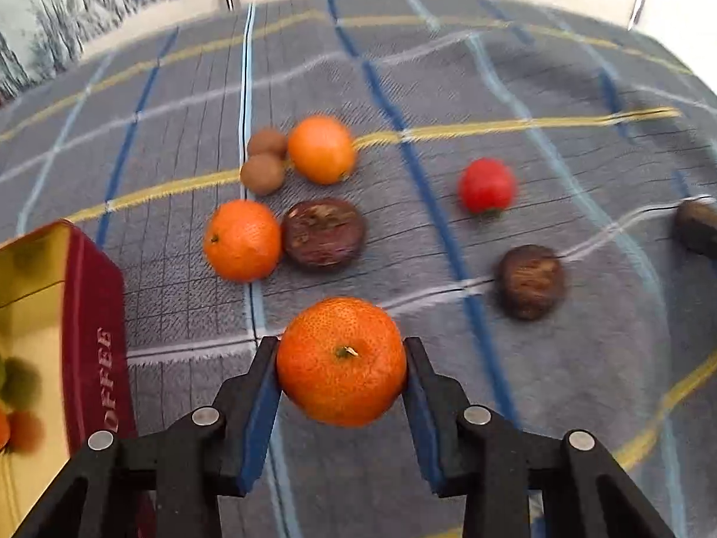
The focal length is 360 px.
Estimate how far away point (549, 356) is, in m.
0.149
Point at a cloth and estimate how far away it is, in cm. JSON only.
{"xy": [550, 385], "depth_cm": 14.1}
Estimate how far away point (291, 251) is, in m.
0.168
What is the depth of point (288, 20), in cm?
34.6
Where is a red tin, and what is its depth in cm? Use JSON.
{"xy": [95, 303], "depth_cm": 14.6}
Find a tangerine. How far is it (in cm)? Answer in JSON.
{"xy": [342, 361], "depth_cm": 9.2}
